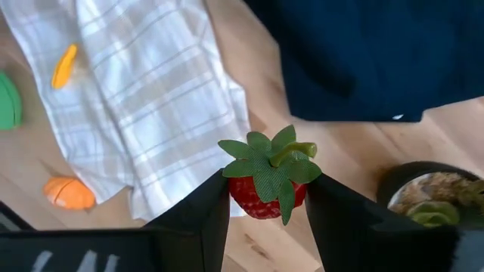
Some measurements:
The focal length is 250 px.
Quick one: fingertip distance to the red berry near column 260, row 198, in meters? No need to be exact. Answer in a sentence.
Right now, the red berry near column 260, row 198 is 0.02 meters from the gripper tips.
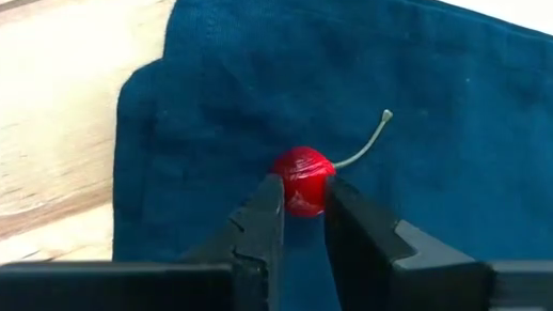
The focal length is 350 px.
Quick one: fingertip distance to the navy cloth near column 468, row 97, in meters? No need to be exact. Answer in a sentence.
Right now, the navy cloth near column 468, row 97 is 0.07 meters from the gripper tips.
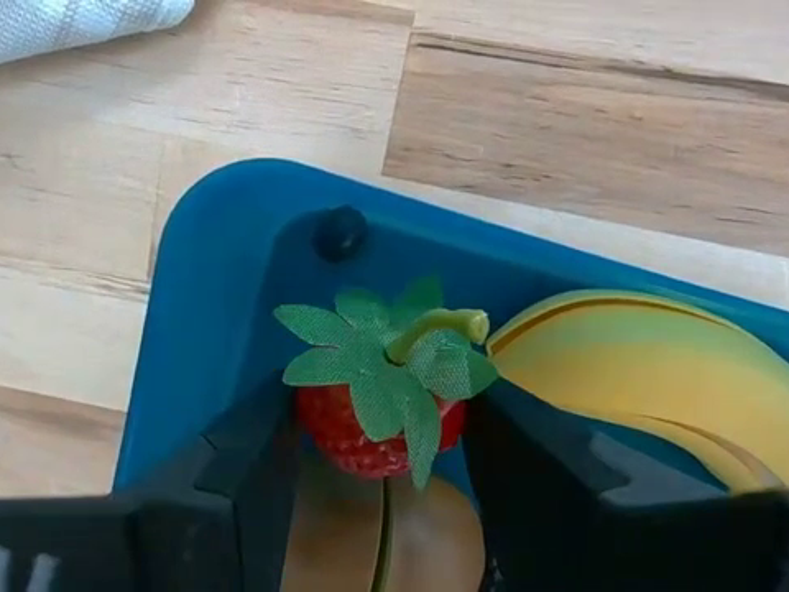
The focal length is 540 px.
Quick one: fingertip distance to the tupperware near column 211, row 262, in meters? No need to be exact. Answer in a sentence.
Right now, the tupperware near column 211, row 262 is 0.04 meters from the gripper tips.
